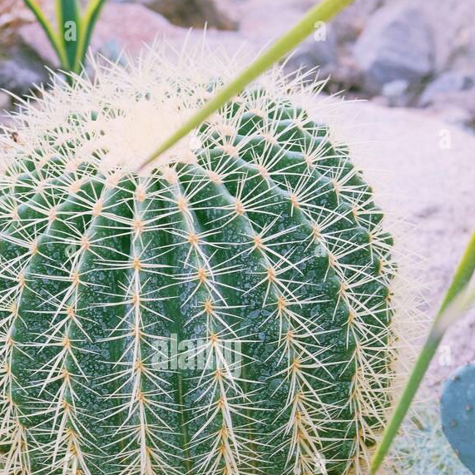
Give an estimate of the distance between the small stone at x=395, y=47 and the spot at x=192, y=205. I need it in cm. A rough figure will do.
About 77 centimetres.
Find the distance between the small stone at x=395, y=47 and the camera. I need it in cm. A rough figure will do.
About 175 centimetres.
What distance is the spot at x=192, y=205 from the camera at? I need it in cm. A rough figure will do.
About 105 centimetres.
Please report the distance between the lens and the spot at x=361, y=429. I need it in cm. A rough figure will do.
About 110 centimetres.
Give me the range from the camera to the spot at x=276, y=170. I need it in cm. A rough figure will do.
About 107 centimetres.
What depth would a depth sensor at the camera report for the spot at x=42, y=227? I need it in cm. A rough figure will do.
About 107 centimetres.
